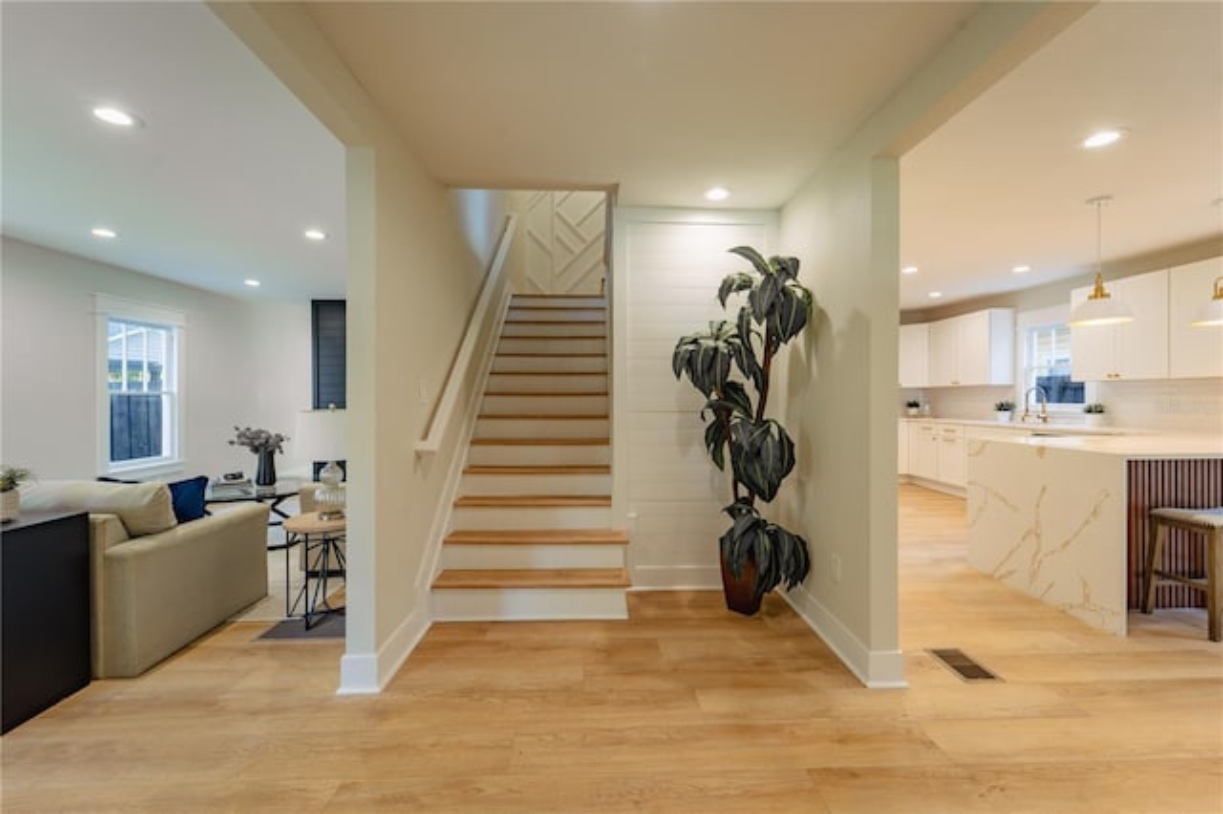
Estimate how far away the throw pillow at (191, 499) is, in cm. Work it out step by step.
Endpoints: (187, 478), (195, 520)
Physical size ≈ 23.2 cm
Apparent size = √((195 - 187)² + (520 - 478)²) = 43 px
Focal length ≈ 520 px
Depth = focal length · physical size / apparent size = 520 · 23.2 / 43 = 280.6 cm
